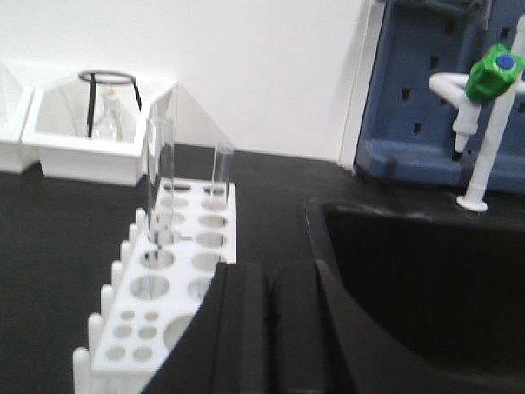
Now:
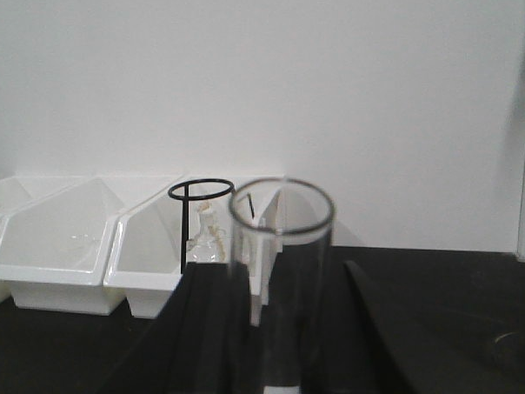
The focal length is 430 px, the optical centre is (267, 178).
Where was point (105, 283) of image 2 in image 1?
[23, 140]
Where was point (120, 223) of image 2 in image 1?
[36, 92]
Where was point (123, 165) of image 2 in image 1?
[27, 53]
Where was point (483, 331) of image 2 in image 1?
[303, 196]
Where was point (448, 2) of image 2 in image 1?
out of view
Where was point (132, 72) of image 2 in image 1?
out of view
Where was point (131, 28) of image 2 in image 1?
out of view
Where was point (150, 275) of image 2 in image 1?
[63, 136]
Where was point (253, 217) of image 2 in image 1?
[150, 108]
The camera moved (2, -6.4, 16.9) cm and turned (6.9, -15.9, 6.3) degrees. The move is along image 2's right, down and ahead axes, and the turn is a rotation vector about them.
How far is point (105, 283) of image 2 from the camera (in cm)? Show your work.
Same point in image 1: (23, 140)
Lens distortion: small
With the camera's turn undone = (23, 140) rotated by (-6.9, 15.9, -6.3) degrees = (163, 211)
Parallax in y = 211 - 283 = -72 px
Pixels from centre = 211 - 178 = 33 px
Depth = (focal length * move down - pixels from centre * move ahead) / parallax = (430 * (-6.4) - 33 * 16.9) / (-72) = (-2752 - 557.7) / (-72) = -3309.7 / (-72) = 46.0 cm
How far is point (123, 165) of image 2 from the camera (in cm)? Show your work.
Same point in image 1: (27, 53)
Lens distortion: small
With the camera's turn undone = (27, 53) rotated by (-6.9, 15.9, -6.3) degrees = (161, 135)
Parallax in x = 161 - 123 = 38 px
Pixels from centre = 161 - 267 = -106 px
Depth = (focal length * move right - pixels from centre * move ahead) / parallax = (430 * 2 - (-106) * 16.9) / 38 = (860 - (-1791.4)) / 38 = 2651.4 / 38 = 69.8 cm
